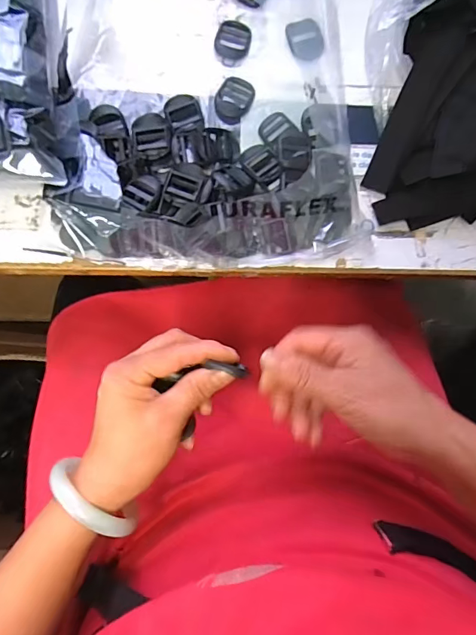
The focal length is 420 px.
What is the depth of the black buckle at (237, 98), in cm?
38.7
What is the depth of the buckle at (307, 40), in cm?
39.6
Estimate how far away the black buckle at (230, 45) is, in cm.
39.5
